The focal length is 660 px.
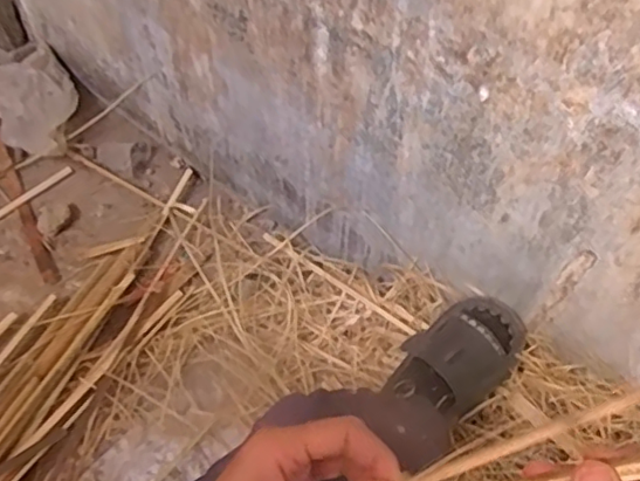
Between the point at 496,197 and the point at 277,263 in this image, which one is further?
the point at 277,263

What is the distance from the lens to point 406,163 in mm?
871

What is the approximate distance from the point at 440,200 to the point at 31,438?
678 millimetres

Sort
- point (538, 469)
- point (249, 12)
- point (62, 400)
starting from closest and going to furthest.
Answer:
point (538, 469), point (249, 12), point (62, 400)

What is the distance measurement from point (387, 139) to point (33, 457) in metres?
0.673

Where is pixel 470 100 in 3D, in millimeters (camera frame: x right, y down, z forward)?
(170, -157, 734)

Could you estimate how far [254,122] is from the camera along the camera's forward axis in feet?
3.523

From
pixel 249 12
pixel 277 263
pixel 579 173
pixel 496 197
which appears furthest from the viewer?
pixel 277 263

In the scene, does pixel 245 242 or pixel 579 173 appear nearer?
pixel 579 173

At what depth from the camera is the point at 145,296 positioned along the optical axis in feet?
3.683

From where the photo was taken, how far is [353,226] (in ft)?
3.499

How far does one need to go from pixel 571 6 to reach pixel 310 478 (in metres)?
0.465

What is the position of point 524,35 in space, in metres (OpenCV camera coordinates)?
(0.199, -0.198, 0.635)

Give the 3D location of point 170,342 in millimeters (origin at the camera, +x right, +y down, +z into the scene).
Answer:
(-241, 166, 1073)

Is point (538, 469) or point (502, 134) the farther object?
point (502, 134)

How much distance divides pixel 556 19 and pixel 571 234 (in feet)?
0.845

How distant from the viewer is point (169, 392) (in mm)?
1042

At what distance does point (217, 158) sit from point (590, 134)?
72.3 centimetres

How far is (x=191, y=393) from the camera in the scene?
105.0cm

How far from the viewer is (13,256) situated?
3.906 feet

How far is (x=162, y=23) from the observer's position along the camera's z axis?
1070 millimetres

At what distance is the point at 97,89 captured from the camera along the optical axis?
54.56 inches

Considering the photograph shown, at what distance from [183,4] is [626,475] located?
0.899m
